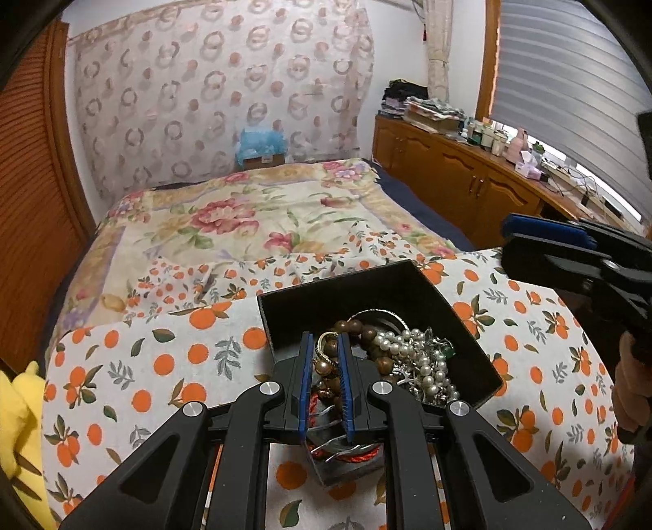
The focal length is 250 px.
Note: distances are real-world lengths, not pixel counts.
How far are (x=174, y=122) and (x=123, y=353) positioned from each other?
184.6 centimetres

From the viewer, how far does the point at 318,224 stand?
2.805 feet

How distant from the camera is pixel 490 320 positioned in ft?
0.76

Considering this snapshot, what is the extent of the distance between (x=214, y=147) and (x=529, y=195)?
2.03 m

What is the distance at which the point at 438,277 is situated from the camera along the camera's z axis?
271mm

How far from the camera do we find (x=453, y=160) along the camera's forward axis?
1278 mm

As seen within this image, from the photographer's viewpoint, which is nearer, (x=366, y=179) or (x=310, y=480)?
(x=310, y=480)

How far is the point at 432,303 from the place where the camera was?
0.606ft

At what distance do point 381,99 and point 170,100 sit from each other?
168.0 centimetres

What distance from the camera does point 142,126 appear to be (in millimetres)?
1180

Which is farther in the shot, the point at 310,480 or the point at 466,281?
the point at 466,281

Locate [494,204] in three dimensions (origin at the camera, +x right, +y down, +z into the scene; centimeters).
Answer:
(91.7, -39.8, 110.2)

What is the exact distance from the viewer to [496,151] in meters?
1.18

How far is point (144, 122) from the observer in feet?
3.84

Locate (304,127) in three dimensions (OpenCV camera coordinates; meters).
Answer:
(-0.164, -1.164, 1.701)

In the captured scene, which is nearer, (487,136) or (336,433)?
(336,433)

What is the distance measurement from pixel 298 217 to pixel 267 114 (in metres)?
1.25

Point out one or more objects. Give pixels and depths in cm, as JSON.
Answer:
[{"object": "pearl drop", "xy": [323, 367], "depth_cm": 16.7}, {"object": "black box", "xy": [359, 289], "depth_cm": 19.7}]
